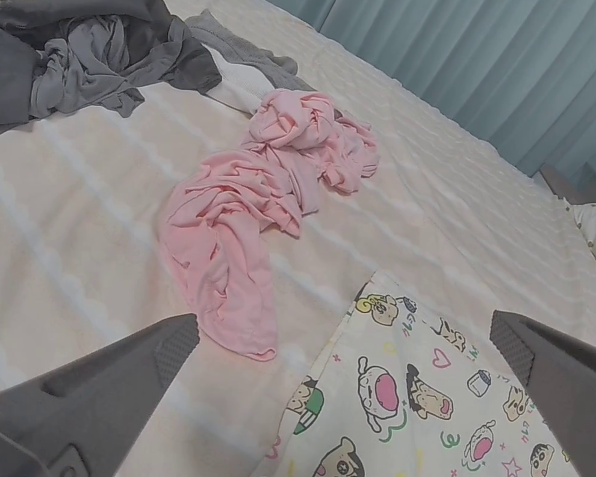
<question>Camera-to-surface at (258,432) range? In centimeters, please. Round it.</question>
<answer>21 centimeters</answer>
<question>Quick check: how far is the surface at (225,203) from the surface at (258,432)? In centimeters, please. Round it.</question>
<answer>19 centimeters</answer>
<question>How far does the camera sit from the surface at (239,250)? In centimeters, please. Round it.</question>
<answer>29 centimeters</answer>
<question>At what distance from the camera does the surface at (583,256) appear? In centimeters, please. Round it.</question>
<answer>68 centimeters</answer>
